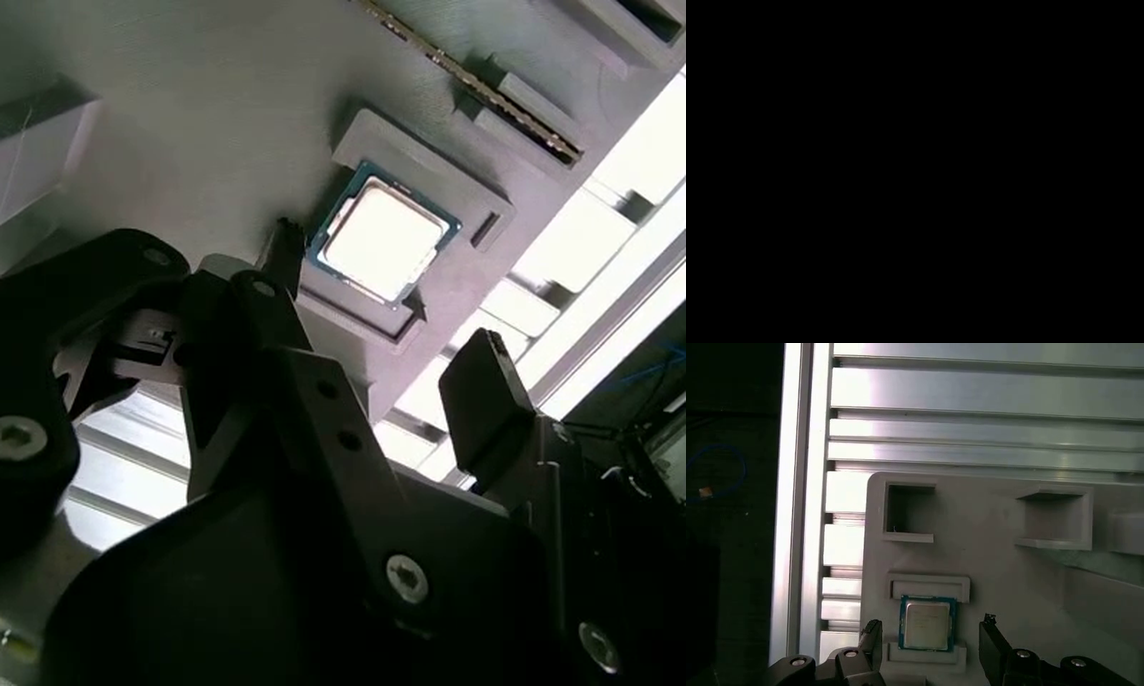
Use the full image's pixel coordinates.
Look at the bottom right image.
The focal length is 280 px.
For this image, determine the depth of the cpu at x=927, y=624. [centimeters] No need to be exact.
About 19 cm.

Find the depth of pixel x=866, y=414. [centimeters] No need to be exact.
About 22 cm.

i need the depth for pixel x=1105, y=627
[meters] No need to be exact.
About 0.16 m.

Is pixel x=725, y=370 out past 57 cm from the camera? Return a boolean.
True

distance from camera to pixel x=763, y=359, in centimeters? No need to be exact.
About 109 cm.

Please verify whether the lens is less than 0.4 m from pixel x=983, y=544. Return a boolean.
True

